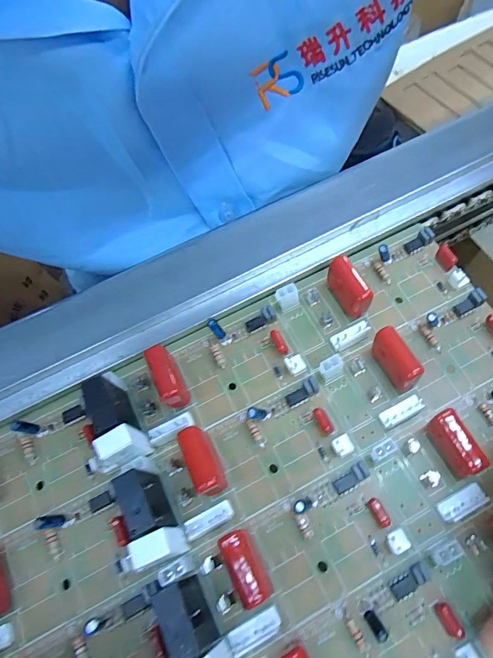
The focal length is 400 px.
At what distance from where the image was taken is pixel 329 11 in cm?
18.3

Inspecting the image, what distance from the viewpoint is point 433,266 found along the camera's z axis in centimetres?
20.5

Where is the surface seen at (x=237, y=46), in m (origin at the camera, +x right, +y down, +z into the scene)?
(-0.002, -0.131, 0.203)

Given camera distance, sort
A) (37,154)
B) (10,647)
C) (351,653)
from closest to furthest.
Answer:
(351,653) → (10,647) → (37,154)

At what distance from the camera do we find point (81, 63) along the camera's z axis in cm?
18.2

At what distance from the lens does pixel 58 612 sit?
164mm

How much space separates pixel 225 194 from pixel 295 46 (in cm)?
7.7

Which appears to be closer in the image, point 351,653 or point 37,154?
point 351,653

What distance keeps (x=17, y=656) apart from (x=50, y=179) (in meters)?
0.209

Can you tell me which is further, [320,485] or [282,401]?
[282,401]

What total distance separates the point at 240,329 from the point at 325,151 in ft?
0.363

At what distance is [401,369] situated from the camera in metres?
0.168

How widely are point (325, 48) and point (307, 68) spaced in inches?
0.50

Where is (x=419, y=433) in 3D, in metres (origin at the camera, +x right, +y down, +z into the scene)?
(0.079, 0.049, 0.168)

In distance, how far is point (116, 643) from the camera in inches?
6.06

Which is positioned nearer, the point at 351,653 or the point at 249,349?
the point at 351,653

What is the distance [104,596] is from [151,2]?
22.8 cm

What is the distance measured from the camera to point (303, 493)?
0.546ft

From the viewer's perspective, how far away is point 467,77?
23.41 inches

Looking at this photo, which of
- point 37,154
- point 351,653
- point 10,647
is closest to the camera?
point 351,653

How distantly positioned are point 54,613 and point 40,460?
64 millimetres

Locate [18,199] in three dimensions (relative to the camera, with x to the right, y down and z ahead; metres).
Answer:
(-0.105, -0.059, 0.215)

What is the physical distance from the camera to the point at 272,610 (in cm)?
14.6
